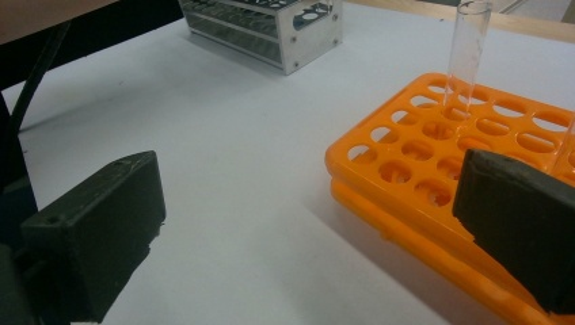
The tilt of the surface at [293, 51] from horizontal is 89 deg.
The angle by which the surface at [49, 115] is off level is 0 deg.
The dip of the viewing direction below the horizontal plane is 45 deg.
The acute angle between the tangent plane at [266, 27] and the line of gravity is 22 deg.
